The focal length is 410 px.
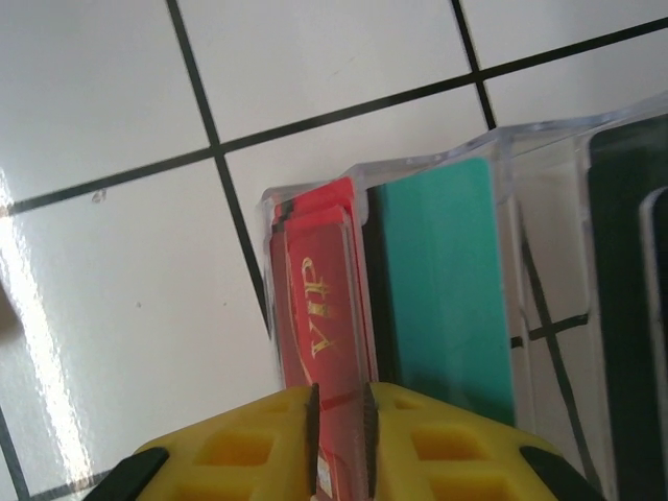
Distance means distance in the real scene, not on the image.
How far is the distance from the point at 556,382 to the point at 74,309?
7.04 inches

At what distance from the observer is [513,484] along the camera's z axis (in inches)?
2.16

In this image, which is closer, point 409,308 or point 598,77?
point 409,308

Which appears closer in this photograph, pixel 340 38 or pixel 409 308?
pixel 409 308

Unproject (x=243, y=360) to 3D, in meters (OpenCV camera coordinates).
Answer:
(-0.032, 0.038, 0.148)

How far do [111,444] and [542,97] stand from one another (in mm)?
203

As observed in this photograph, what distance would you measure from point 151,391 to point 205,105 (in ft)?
0.34

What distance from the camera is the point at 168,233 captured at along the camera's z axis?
5.74 inches

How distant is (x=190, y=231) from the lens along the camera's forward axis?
146 mm

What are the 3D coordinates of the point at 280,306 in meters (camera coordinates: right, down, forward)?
(-0.018, 0.017, 0.139)

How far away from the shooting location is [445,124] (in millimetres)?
152

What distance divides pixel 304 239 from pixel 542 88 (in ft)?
0.36

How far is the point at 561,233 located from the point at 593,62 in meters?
0.07

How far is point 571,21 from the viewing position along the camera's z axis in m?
0.15

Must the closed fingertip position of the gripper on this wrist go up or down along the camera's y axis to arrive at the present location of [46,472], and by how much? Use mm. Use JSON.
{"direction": "down", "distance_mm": 42}

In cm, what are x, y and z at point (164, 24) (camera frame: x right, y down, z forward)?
(-6.0, -8.2, 14.5)

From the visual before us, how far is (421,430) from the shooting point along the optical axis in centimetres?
7.0

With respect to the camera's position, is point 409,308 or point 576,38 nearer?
point 409,308

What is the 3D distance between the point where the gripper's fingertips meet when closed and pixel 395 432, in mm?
27

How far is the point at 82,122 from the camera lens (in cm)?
14.3

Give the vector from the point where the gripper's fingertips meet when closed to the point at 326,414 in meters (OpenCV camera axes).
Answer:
(-0.004, 0.008, 0.017)

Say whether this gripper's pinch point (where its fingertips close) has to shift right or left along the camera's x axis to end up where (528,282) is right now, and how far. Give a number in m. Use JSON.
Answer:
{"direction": "right", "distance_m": 0.071}

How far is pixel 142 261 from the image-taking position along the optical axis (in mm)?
145

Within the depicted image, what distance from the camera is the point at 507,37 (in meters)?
0.15
